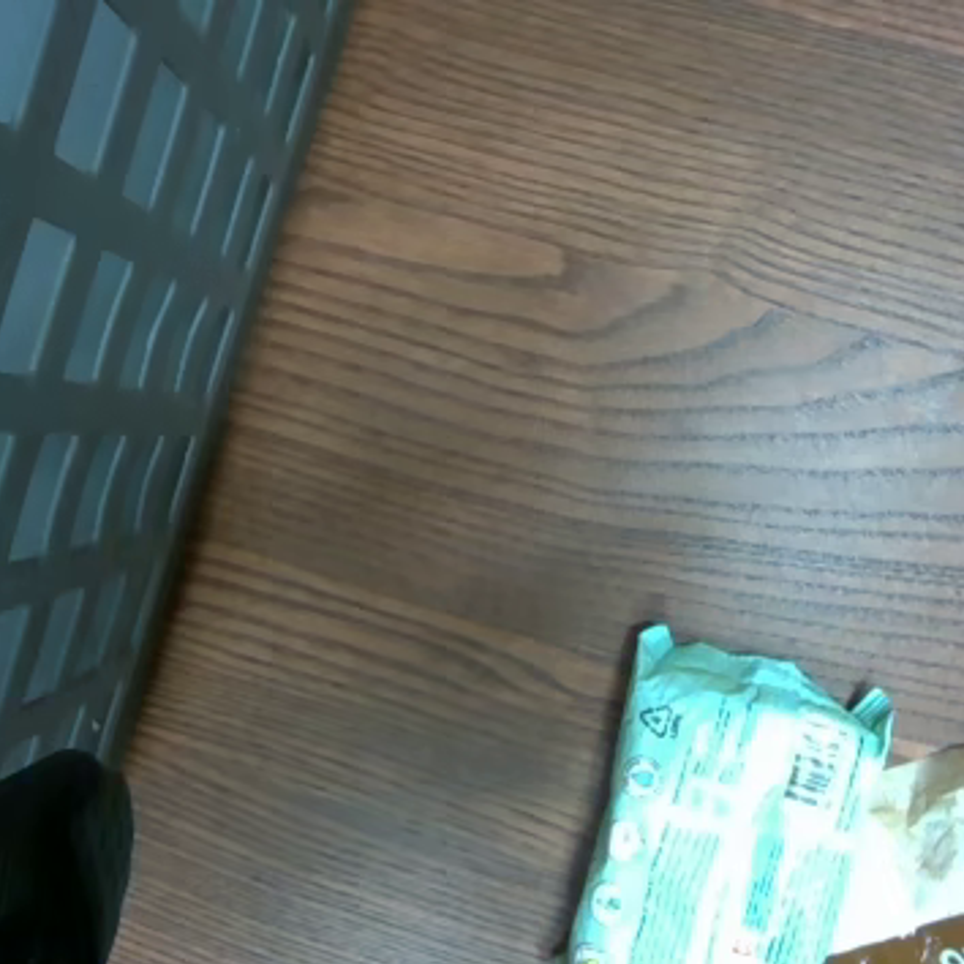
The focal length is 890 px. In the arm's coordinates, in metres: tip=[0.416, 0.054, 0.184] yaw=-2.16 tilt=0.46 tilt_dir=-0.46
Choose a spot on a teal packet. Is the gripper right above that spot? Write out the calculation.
Teal packet: pixel (747, 763)
Spot straight below the gripper: (571, 599)
Gap right in the image: about 0.053 m
Gap up in the image: about -0.045 m
Image right, in the arm's axes = (cos(yaw), sin(yaw)) = (cos(-2.16), sin(-2.16)) = (-0.556, -0.831)
Image up, in the arm's axes = (-sin(yaw), cos(yaw)) = (0.831, -0.556)
Move = gap right * image right + gap up * image up = 0.053 * (-0.556, -0.831) + (-0.045) * (0.831, -0.556) = (-0.067, -0.019) m
Goal = tip + move = (0.416, 0.054) + (-0.067, -0.019) = (0.349, 0.035) m
Length of the move = sqrt((-0.067)^2 + (-0.019)^2) = 0.070 m
Lined up (within 0.02 m)? 0.070 >= 0.02, so no
